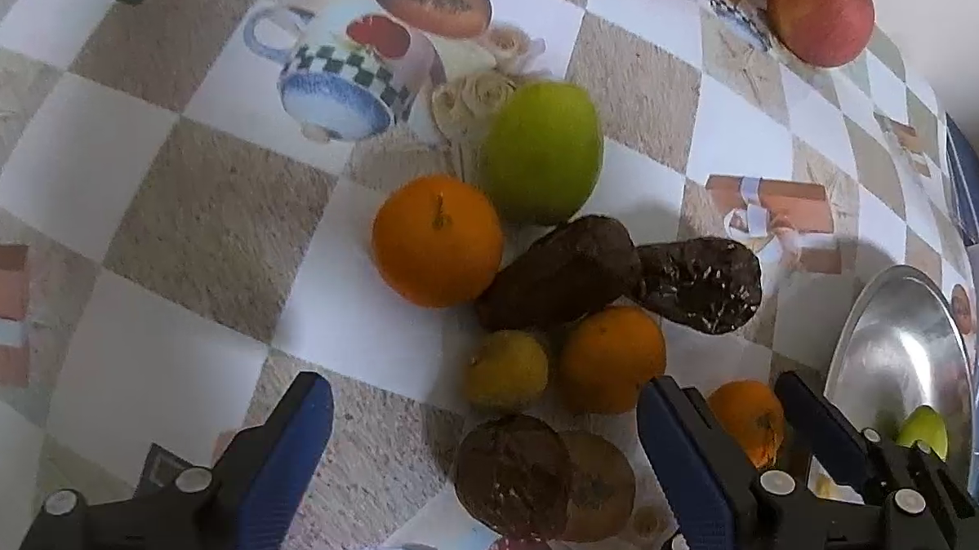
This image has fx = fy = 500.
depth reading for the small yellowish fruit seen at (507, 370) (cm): 14.1
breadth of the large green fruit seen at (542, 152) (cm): 4.1
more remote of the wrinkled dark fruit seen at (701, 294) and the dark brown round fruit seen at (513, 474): wrinkled dark fruit
